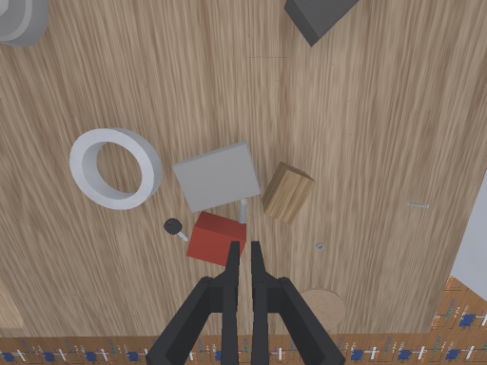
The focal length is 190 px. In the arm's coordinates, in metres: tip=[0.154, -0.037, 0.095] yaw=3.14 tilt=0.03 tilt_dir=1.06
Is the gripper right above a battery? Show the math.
Battery: pixel (243, 210)
Going straight down, the gripper lands at: (246, 204)
Gap right in the picture: about -0.005 m
Gap up in the picture: about -0.009 m
Picture right, in the arm's axes = (cos(yaw), sin(yaw)) = (cos(3.14), sin(3.14)) = (-1.000, 0.002)
Picture up, in the arm's axes = (-sin(yaw), cos(yaw)) = (-0.002, -1.000)
Move = gap right * picture right + gap up * picture up = -0.005 * (-1.000, 0.002) + (-0.009) * (-0.002, -1.000) = (0.005, 0.009) m
Goal = tip + move = (0.154, -0.037) + (0.005, 0.009) = (0.159, -0.028) m
Distance to move = sqrt(0.005^2 + 0.009^2) = 0.010 m
Lined up (within 0.02 m)? 0.010 < 0.02, so yes
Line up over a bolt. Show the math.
Bolt: pixel (418, 204)
Going straight down, the gripper lands at: (246, 204)
Gap right in the picture: about 0.240 m
Gap up in the picture: about 0.000 m
Picture right, in the arm's axes = (cos(yaw), sin(yaw)) = (cos(3.14), sin(3.14)) = (-1.000, 0.002)
Picture up, in the arm's axes = (-sin(yaw), cos(yaw)) = (-0.002, -1.000)
Move = gap right * picture right + gap up * picture up = 0.240 * (-1.000, 0.002) + 0.000 * (-0.002, -1.000) = (-0.240, 0.000) m
Goal = tip + move = (0.154, -0.037) + (-0.240, 0.000) = (-0.086, -0.037) m
Distance to move = sqrt((-0.240)^2 + 0.000^2) = 0.240 m
Lined up before the move (within 0.02 m)? 0.240 >= 0.02, so no
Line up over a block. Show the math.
Block: pixel (215, 238)
Going straight down, the gripper lands at: (246, 204)
Gap right in the picture: about -0.039 m
Gap up in the picture: about -0.031 m
Picture right, in the arm's axes = (cos(yaw), sin(yaw)) = (cos(3.14), sin(3.14)) = (-1.000, 0.002)
Picture up, in the arm's axes = (-sin(yaw), cos(yaw)) = (-0.002, -1.000)
Move = gap right * picture right + gap up * picture up = -0.039 * (-1.000, 0.002) + (-0.031) * (-0.002, -1.000) = (0.039, 0.031) m
Goal = tip + move = (0.154, -0.037) + (0.039, 0.031) = (0.193, -0.006) m
Distance to move = sqrt(0.039^2 + 0.031^2) = 0.050 m
Lined up before the move (within 0.02 m)? 0.050 >= 0.02, so no
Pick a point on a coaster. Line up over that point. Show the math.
Coaster: pixel (324, 306)
Going straight down, the gripper lands at: (246, 204)
Gap right in the picture: about 0.136 m
Gap up in the picture: about -0.193 m
Picture right, in the arm's axes = (cos(yaw), sin(yaw)) = (cos(3.14), sin(3.14)) = (-1.000, 0.002)
Picture up, in the arm's axes = (-sin(yaw), cos(yaw)) = (-0.002, -1.000)
Move = gap right * picture right + gap up * picture up = 0.136 * (-1.000, 0.002) + (-0.193) * (-0.002, -1.000) = (-0.136, 0.193) m
Goal = tip + move = (0.154, -0.037) + (-0.136, 0.193) = (0.018, 0.156) m
Distance to move = sqrt((-0.136)^2 + 0.193^2) = 0.236 m
Lined up before the move (within 0.02 m)? 0.236 >= 0.02, so no
